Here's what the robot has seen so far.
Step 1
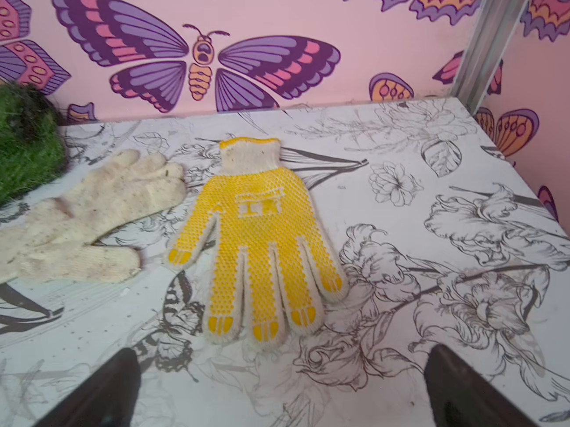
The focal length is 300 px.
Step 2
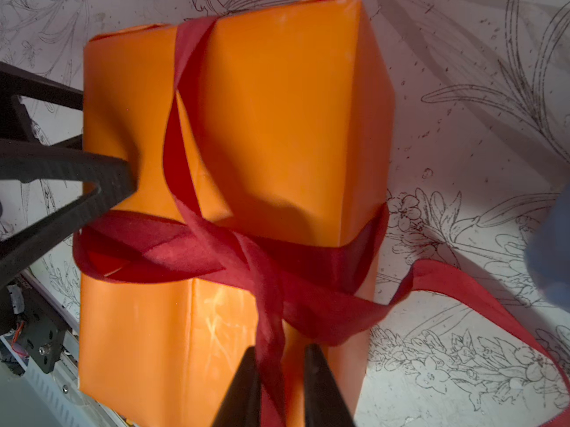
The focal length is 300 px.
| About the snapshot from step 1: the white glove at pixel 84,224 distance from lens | 30.4 cm |
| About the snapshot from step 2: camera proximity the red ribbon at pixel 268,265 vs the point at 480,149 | the red ribbon at pixel 268,265 |
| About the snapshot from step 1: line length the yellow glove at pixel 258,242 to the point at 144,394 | 13.9 cm |
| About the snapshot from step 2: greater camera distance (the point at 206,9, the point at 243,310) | the point at 206,9 |
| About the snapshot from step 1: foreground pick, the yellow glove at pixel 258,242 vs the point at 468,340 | the point at 468,340 |
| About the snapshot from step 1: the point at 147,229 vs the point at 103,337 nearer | the point at 103,337 |
